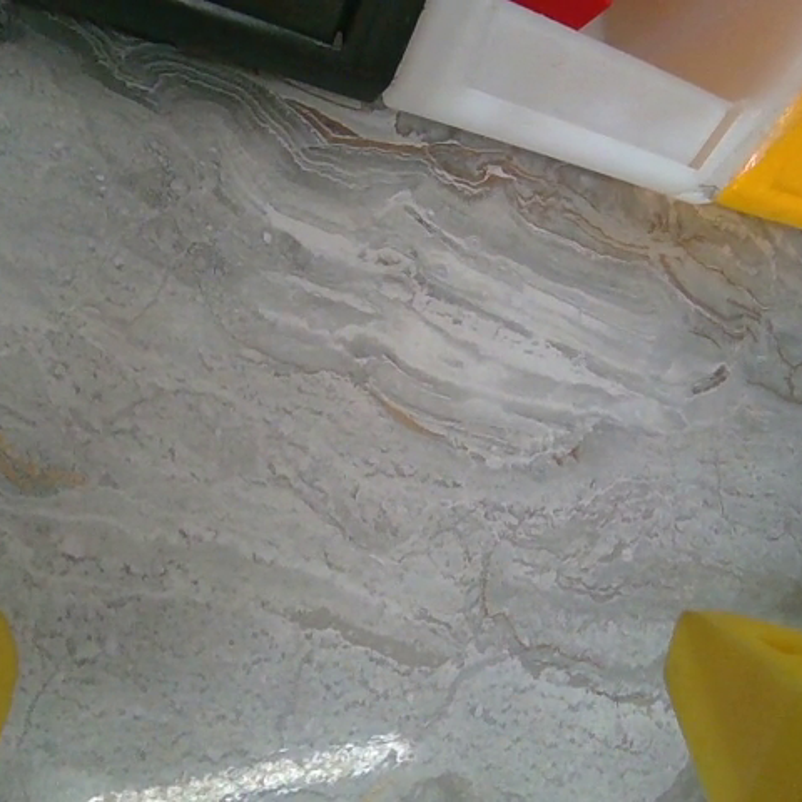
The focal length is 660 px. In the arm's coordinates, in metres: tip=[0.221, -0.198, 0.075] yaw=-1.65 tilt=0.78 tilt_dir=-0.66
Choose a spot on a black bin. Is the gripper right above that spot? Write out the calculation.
Black bin: at (289, 42)
Going straight down, the gripper lands at: (207, 602)
Offset right in the picture: about 0.002 m
Offset up in the picture: about 0.117 m
Picture right, in the arm's axes = (cos(yaw), sin(yaw)) = (cos(-1.65), sin(-1.65)) = (-0.079, -0.997)
Picture up, in the arm's axes = (-sin(yaw), cos(yaw)) = (0.997, -0.079)
Move = offset right * picture right + offset up * picture up = 0.002 * (-0.079, -0.997) + 0.117 * (0.997, -0.079) = (0.116, -0.011) m
New position = tip + move = (0.221, -0.198) + (0.116, -0.011) = (0.337, -0.209) m
Length of the move = sqrt(0.116^2 + (-0.011)^2) = 0.117 m
Lined up (within 0.02 m)? 0.117 >= 0.02, so no
